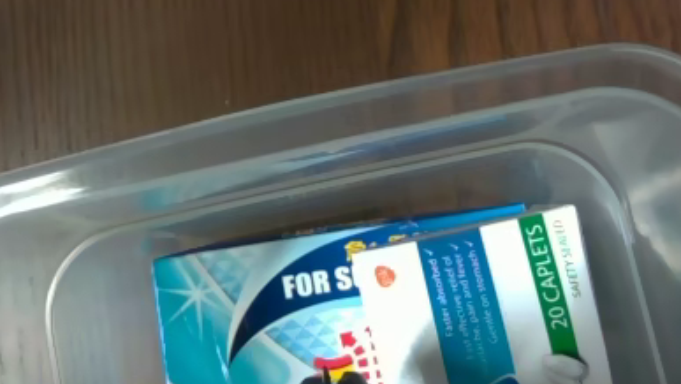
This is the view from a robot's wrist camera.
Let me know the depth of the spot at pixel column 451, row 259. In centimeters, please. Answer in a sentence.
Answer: From the lens, the spot at pixel column 451, row 259 is about 12.4 cm away.
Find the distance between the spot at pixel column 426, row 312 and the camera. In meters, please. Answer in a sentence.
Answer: The spot at pixel column 426, row 312 appears at a camera distance of 0.122 m.
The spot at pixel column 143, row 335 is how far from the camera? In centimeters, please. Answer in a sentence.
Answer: The spot at pixel column 143, row 335 appears at a camera distance of 17.5 cm.
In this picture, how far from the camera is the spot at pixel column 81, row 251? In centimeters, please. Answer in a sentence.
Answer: Measured from the camera, the spot at pixel column 81, row 251 is 18.0 cm away.
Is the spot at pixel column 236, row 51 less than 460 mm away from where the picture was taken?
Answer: Yes.
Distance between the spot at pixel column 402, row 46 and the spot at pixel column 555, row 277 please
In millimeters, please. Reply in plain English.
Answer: Straight-line distance, the spot at pixel column 402, row 46 to the spot at pixel column 555, row 277: 94 mm.
